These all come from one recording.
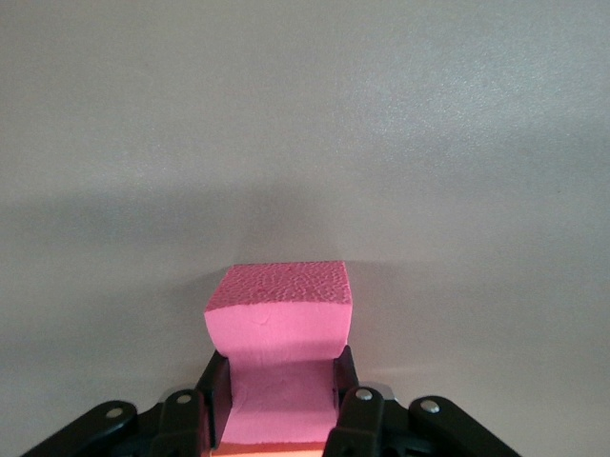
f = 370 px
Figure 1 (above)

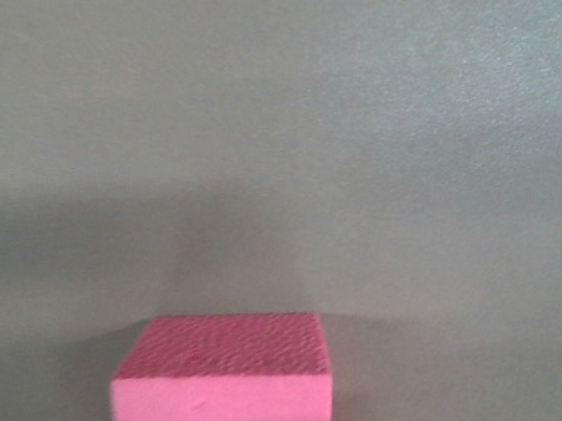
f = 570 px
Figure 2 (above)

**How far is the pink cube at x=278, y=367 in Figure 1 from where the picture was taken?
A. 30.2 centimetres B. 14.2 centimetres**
B. 14.2 centimetres

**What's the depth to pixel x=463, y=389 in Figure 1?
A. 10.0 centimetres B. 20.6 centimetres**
B. 20.6 centimetres

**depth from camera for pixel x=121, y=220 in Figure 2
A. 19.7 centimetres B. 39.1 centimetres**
A. 19.7 centimetres

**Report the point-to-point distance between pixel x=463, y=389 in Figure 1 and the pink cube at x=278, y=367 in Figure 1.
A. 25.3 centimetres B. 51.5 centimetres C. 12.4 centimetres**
C. 12.4 centimetres

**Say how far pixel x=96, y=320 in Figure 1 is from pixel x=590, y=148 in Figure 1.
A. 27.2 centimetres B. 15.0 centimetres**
A. 27.2 centimetres

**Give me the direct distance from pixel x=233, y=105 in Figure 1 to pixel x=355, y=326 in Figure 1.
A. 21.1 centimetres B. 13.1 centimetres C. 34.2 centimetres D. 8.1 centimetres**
B. 13.1 centimetres

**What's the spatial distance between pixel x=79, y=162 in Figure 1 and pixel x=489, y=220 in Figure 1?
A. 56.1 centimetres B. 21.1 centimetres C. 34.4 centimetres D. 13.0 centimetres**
B. 21.1 centimetres

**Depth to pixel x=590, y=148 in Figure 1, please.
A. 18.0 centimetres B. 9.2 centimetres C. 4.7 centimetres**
A. 18.0 centimetres

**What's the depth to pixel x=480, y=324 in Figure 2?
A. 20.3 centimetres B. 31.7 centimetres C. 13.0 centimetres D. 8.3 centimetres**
A. 20.3 centimetres

